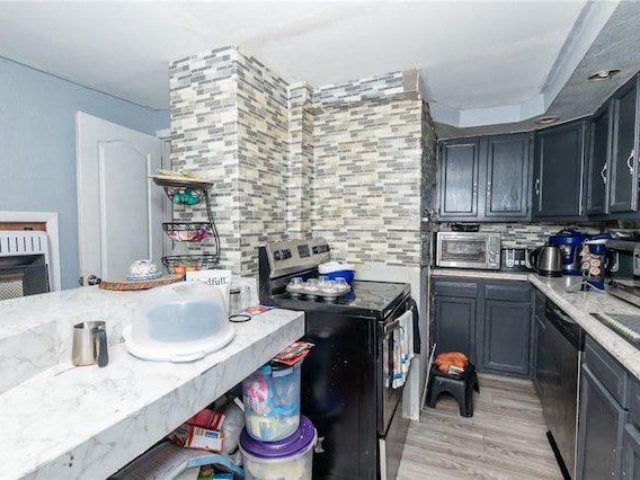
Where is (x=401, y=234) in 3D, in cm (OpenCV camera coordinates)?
(54, -3, 219)

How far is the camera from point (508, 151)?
9.41 feet

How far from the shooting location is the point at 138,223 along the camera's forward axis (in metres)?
2.37

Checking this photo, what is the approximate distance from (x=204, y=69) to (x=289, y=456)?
1889 mm

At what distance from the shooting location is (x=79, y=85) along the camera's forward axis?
7.20 ft

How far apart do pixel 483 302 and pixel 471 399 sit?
83 cm

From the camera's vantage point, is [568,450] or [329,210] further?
[329,210]

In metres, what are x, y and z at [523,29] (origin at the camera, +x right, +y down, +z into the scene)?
(0.95, -0.98, 1.56)

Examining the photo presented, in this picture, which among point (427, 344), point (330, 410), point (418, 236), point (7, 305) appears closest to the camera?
point (7, 305)

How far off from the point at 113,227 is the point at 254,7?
5.29ft

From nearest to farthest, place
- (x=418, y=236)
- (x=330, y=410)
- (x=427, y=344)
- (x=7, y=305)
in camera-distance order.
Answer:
(x=7, y=305) → (x=330, y=410) → (x=418, y=236) → (x=427, y=344)

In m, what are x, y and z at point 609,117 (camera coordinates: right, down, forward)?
(1.74, -0.74, 2.01)

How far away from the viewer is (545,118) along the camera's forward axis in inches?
96.6

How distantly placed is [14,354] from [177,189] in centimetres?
99

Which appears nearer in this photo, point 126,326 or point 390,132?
point 126,326

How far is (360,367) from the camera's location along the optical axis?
1.51 meters

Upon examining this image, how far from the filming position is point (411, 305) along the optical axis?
6.63 ft

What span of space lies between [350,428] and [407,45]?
1.89 m

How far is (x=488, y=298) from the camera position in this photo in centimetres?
277

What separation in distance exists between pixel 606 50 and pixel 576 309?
1166 millimetres

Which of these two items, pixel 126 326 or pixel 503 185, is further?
pixel 503 185

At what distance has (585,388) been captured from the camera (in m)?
1.44

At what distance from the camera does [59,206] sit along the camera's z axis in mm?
2113
